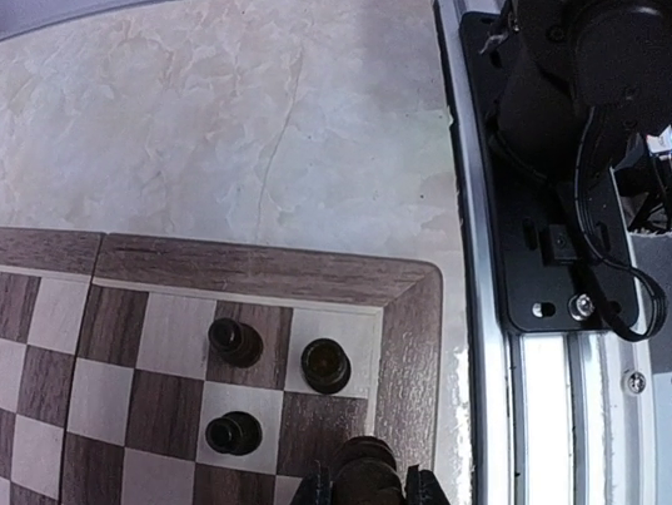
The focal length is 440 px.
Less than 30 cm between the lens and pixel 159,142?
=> yes
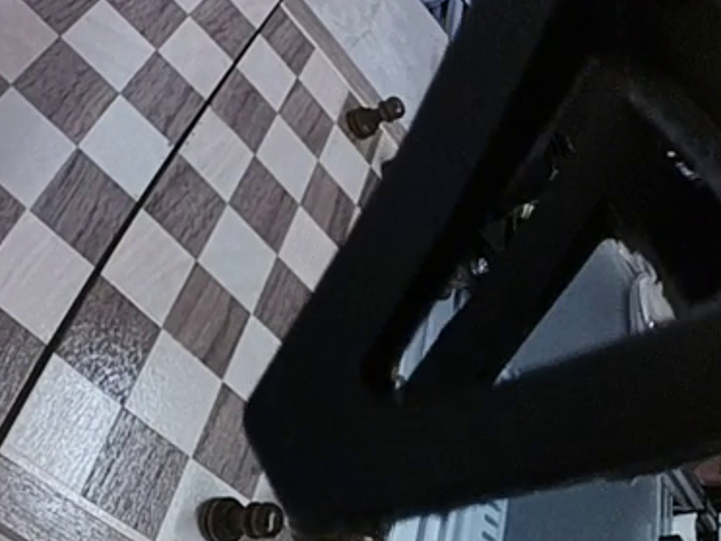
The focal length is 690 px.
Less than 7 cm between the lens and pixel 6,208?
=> no
